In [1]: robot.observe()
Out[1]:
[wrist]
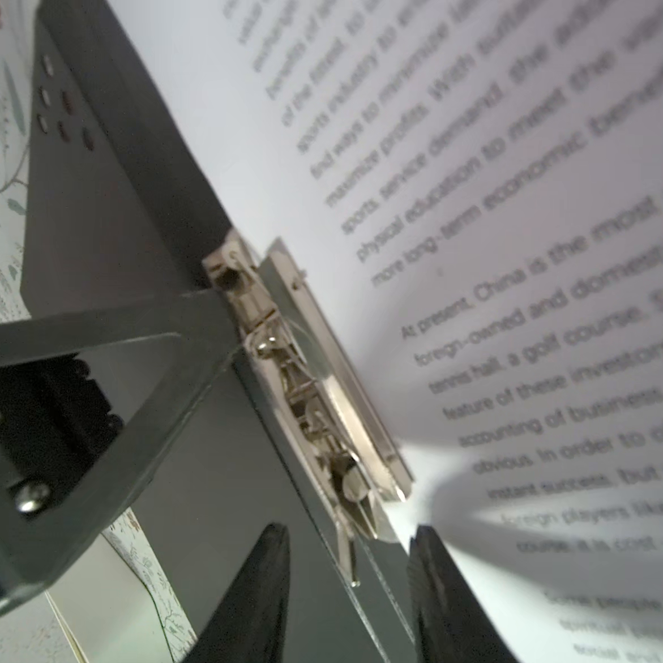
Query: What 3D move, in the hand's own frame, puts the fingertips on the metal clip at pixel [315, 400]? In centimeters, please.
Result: Left: 0.9 centimeters, up: 2.1 centimeters, forward: 2.8 centimeters.
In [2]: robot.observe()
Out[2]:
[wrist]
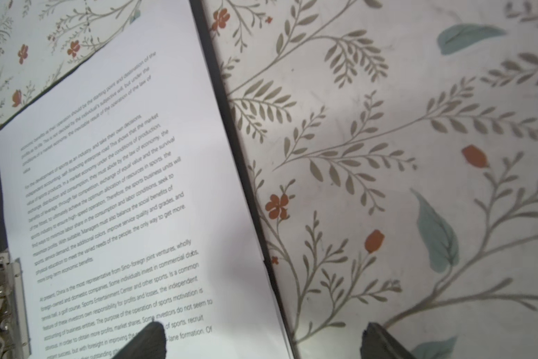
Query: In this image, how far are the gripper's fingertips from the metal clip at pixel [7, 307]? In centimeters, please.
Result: 22.2 centimeters.
